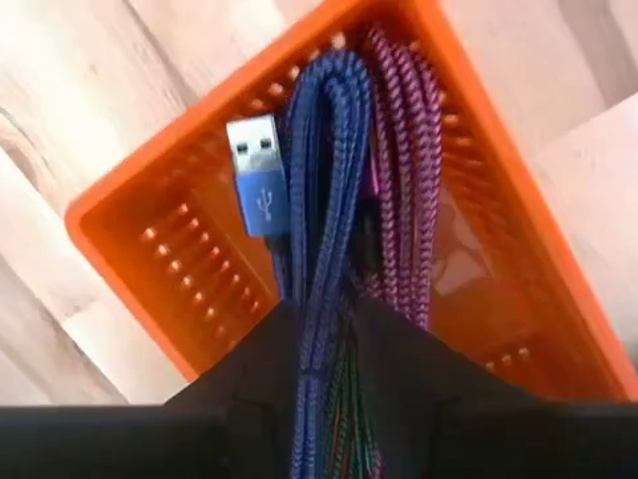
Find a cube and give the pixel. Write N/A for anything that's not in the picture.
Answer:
N/A
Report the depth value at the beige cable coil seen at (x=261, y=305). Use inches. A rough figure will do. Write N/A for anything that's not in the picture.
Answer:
N/A
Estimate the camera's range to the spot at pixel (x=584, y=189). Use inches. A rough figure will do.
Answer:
7
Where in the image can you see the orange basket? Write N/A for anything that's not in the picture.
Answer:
(x=133, y=253)
